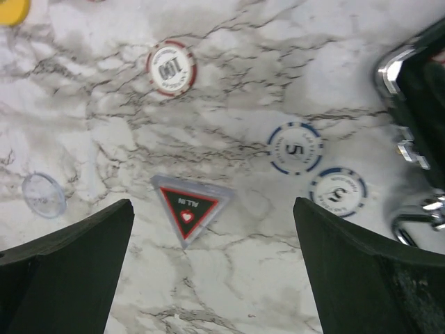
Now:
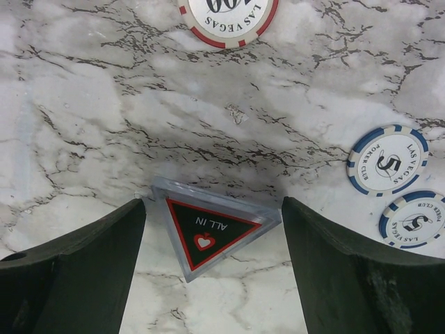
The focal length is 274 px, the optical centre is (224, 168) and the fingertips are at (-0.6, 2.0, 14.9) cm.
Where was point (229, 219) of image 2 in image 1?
[198, 198]
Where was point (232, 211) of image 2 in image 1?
[199, 192]
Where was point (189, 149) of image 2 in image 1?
[170, 156]
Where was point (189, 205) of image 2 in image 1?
[172, 190]
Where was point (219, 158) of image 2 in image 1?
[188, 159]
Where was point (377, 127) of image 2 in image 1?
[279, 126]
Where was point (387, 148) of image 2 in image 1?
[289, 138]
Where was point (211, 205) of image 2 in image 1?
[185, 189]
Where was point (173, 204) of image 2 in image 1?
[164, 190]
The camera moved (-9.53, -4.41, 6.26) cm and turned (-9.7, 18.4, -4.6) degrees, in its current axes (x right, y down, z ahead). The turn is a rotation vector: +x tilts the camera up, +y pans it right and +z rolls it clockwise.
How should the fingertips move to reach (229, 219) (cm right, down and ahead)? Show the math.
Match in image 1: (198, 198)
Lens distortion: small
Without the rotation = (198, 198) rotated by (9.7, -18.4, 4.6) degrees = (103, 146)
Shift in x = 103 - 229 = -126 px
Pixels from centre = 103 - 224 = -121 px
Depth = (focal length · move right - pixels from centre · move ahead) / shift = (274 · (-9.53) - (-121) · 6.26) / (-126) = (-2611.22 - (-757.46)) / (-126) = -1853.76 / (-126) = 14.7 cm
Right of the camera = (x - centre x) · depth / focal length = (229 - 224) · 14.7 / 274 = 0.3 cm
Down from the camera = (y - centre y) · depth / focal length = (219 - 168) · 14.7 / 274 = 2.7 cm
From the fingertips = (right, down, depth) - fingertips = (0.3, 2.7, 14.7) - (-0.6, 2.0, 14.9) = (0.9, 0.7, -0.2) cm
Between the fingers? yes
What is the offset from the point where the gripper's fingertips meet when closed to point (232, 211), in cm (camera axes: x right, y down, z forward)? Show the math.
Match in image 1: (199, 192)
Lens distortion: small
Without the rotation = (199, 192) rotated by (9.7, -18.4, 4.6) degrees = (104, 139)
Shift in x = 104 - 232 = -128 px
Pixels from centre = 104 - 224 = -120 px
Depth = (focal length · move right - pixels from centre · move ahead) / shift = (274 · (-9.53) - (-120) · 6.26) / (-128) = (-2611.22 - (-751.2)) / (-128) = -1860.02 / (-128) = 14.5 cm
Right of the camera = (x - centre x) · depth / focal length = (232 - 224) · 14.5 / 274 = 0.4 cm
Down from the camera = (y - centre y) · depth / focal length = (211 - 168) · 14.5 / 274 = 2.3 cm
From the fingertips = (right, down, depth) - fingertips = (0.4, 2.3, 14.5) - (-0.6, 2.0, 14.9) = (1.0, 0.3, -0.4) cm
Between the fingers? yes
